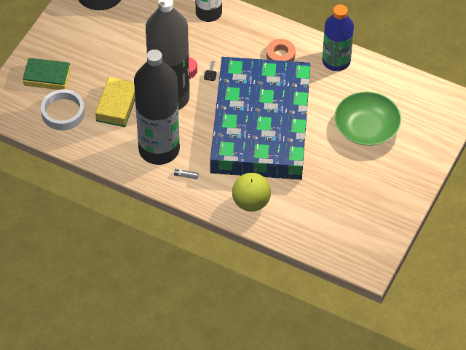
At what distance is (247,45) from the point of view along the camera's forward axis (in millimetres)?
3956

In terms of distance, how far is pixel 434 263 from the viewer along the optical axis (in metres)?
4.55

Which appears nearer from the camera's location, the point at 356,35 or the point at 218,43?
the point at 218,43

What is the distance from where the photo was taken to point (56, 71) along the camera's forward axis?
3.88 meters

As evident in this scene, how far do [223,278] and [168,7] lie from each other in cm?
109.3

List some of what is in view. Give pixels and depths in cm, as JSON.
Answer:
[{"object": "bottle", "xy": [338, 39], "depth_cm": 382.7}, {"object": "bowl", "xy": [368, 118], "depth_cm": 383.5}]

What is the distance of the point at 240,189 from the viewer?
364.9 cm

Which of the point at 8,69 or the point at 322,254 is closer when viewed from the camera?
the point at 322,254

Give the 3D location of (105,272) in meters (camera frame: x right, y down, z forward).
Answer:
(-0.325, 0.247, 4.531)

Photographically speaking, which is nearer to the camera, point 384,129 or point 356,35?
point 384,129

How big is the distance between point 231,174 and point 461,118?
0.52 metres

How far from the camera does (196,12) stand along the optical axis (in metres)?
4.00

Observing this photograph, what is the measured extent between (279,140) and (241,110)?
0.11 m

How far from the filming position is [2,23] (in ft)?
16.43

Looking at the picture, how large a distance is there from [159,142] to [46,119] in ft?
0.90

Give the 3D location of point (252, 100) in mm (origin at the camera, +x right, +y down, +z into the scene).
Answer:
(41, -159, 3804)

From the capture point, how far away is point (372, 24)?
5010 mm

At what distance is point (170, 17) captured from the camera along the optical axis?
3635mm
